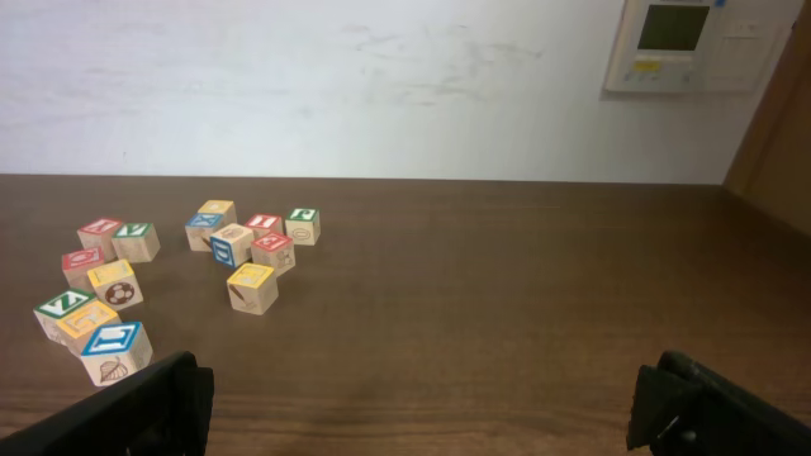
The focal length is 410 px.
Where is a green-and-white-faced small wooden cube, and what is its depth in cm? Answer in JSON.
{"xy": [302, 223], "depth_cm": 44.7}
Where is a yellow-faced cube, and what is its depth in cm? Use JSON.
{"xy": [251, 283], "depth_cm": 34.8}
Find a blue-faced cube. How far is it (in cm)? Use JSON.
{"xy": [117, 354], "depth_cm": 27.7}
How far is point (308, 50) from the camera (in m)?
0.542
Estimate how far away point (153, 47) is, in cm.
52.9
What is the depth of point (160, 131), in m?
0.582
